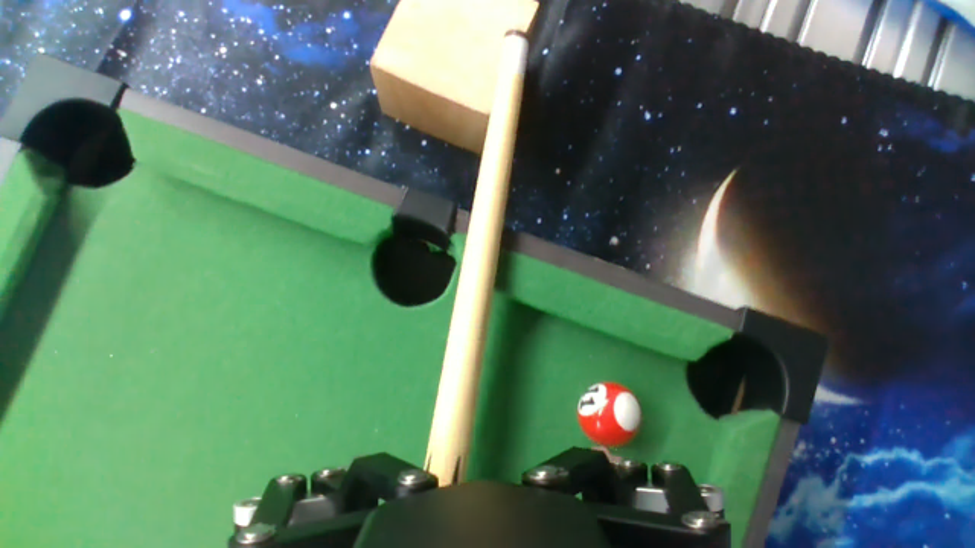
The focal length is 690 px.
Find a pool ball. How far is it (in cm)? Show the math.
Position in the image: (607, 411)
Opposite edges: (578, 414), (640, 414)
Apparent size = 640 − 578 = 62 px
Physical size ≈ 2.4 cm
Depth = focal length × physical size / apparent size = 690 × 2.4 / 62 = 26.7 cm
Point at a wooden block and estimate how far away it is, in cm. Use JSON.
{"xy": [437, 50], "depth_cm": 30.5}
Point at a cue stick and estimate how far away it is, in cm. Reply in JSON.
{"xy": [448, 448], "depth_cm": 25.6}
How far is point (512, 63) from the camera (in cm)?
28.6
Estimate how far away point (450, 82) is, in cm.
30.3
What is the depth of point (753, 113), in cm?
37.2
